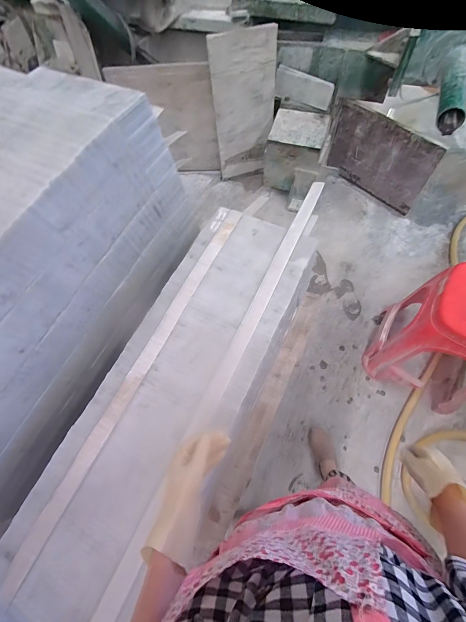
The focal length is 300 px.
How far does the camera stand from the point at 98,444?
61.9 cm

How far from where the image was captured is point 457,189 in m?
1.761

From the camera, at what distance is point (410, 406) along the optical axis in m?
1.235

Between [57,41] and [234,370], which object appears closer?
[234,370]

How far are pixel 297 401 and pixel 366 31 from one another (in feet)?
5.455

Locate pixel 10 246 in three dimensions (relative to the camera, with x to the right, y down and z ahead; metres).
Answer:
(-0.368, -0.106, 0.492)

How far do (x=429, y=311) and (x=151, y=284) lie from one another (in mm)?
887

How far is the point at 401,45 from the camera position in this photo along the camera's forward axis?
1.199 metres

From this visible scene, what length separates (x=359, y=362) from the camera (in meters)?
1.324

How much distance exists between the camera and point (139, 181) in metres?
0.715

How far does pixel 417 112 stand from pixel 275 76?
1.176 meters

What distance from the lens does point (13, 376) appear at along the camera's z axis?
589mm

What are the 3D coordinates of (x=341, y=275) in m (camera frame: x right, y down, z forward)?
(0.559, -0.182, 1.533)

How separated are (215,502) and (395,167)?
171.3 cm

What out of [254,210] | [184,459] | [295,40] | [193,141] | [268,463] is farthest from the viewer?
[193,141]

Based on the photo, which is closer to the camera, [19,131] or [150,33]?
[19,131]

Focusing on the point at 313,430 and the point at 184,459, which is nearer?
the point at 184,459

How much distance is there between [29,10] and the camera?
1792mm

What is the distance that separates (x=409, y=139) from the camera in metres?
1.383

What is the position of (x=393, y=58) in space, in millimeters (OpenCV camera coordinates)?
(667, -1048, 1238)

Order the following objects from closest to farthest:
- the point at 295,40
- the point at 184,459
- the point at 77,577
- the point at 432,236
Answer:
the point at 184,459 → the point at 77,577 → the point at 295,40 → the point at 432,236

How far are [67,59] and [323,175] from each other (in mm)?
1827

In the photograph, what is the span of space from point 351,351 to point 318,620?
4.138 ft
